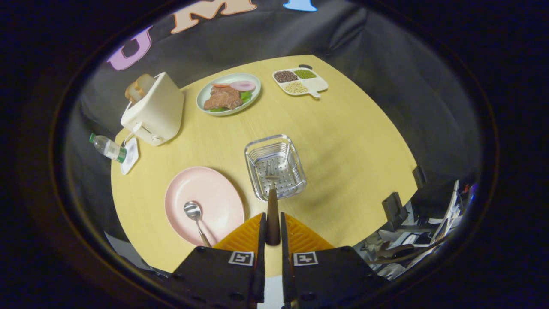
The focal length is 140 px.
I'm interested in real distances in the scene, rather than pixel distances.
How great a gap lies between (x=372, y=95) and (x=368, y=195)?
70.0cm

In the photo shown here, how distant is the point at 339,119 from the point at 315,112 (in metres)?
0.07

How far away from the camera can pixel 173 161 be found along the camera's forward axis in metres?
0.29

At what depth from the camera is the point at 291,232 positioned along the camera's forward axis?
0.10 m

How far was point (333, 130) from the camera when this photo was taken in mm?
332

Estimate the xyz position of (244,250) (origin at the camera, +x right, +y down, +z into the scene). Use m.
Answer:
(-0.022, 0.069, 0.073)

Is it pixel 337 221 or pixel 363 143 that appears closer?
pixel 337 221

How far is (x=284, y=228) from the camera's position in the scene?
4.21 inches

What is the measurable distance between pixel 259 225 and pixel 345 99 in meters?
0.46

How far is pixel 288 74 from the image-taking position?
15.05 inches

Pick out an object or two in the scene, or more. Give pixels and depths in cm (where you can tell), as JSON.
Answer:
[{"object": "wire holder", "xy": [257, 150]}, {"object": "pink plate", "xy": [214, 189], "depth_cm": 26.6}, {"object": "spoon", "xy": [194, 213], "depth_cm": 23.8}, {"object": "toaster", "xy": [156, 109]}, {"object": "fork", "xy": [272, 201], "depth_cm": 16.0}, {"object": "divided dish", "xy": [319, 86], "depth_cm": 37.1}]

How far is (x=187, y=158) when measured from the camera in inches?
11.63

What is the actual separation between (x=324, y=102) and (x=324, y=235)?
39.4 cm

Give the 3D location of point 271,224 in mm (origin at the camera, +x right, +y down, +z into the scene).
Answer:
(-6, 70, 120)

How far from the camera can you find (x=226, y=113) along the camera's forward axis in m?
0.31

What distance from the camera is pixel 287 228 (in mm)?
107

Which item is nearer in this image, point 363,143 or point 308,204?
point 308,204

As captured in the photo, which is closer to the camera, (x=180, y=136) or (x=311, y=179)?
(x=311, y=179)
